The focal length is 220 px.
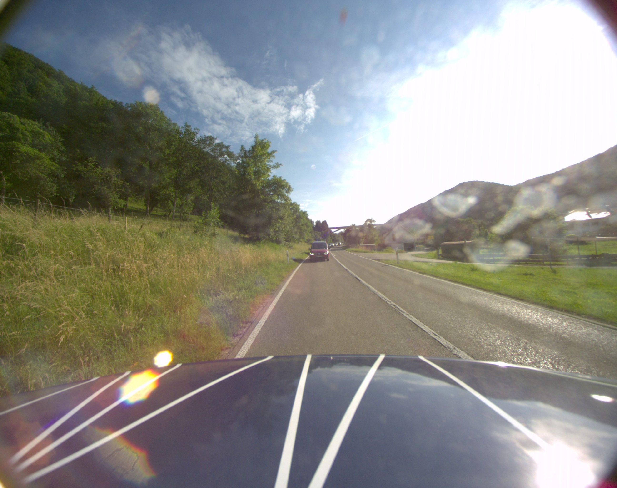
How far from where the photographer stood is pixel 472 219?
241 feet

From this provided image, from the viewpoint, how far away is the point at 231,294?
6.96 m

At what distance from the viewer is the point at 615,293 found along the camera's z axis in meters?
7.70

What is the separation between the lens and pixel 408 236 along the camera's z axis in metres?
64.5

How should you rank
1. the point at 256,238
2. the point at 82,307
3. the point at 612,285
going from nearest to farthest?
1. the point at 82,307
2. the point at 612,285
3. the point at 256,238

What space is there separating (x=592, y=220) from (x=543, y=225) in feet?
183

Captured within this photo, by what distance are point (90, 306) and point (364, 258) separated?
776 inches

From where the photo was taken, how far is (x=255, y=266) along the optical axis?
12293 mm

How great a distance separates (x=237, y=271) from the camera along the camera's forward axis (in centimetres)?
1049

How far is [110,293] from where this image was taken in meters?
4.73

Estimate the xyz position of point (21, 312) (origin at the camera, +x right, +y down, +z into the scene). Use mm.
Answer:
(-4188, 952, 3150)

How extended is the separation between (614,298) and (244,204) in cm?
2419

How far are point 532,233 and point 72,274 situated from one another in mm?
54414

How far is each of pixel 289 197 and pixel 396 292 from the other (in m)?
23.0

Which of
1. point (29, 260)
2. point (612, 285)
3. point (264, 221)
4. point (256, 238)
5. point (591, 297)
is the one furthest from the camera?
point (256, 238)

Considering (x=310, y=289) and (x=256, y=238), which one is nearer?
(x=310, y=289)

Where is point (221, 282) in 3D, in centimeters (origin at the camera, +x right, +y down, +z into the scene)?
(-336, 136, 822)

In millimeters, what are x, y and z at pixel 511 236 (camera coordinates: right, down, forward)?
(36519, -1773, 39121)

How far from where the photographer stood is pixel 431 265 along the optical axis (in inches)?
651

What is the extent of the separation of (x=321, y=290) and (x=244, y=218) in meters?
20.8

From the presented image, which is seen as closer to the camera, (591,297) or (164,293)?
(164,293)

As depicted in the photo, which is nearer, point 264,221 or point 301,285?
point 301,285

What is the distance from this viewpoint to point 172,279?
6.66 meters
